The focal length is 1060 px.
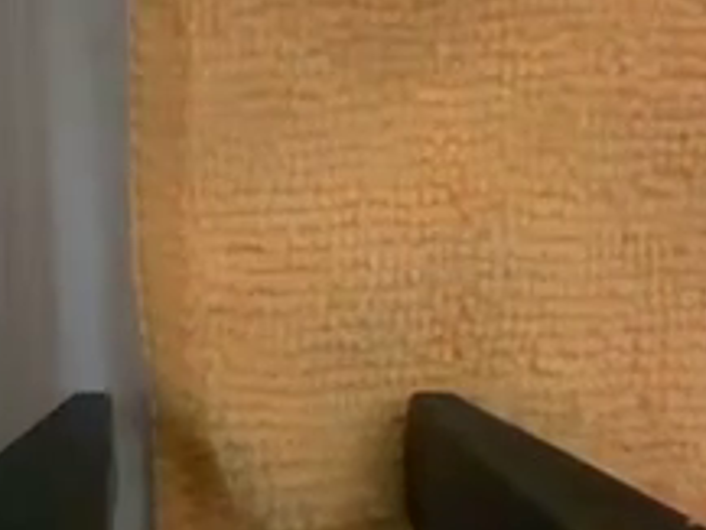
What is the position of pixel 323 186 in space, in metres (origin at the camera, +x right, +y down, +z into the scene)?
(-0.003, -0.008, 0.110)

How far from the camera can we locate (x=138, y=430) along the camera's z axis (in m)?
0.104

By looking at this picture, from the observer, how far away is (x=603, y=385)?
11.4 cm

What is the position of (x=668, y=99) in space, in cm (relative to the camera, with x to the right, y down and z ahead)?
(3.2, -1.7, 11.8)

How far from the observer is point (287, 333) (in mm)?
107

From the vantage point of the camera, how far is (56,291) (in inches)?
4.14

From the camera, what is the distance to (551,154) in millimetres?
115

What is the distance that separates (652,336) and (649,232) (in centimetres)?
1.1

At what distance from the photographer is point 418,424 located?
107 millimetres

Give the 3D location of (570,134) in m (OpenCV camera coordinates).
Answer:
(0.022, -0.014, 0.116)

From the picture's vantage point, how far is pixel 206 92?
0.351 ft

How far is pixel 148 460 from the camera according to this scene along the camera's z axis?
10.4 centimetres

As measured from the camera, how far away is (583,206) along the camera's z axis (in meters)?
0.116

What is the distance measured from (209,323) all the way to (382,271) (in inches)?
0.73

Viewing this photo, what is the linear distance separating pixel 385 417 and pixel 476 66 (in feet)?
0.124

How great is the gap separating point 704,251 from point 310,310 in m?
0.042

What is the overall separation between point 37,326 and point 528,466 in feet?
0.162

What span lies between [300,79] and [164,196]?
19 mm
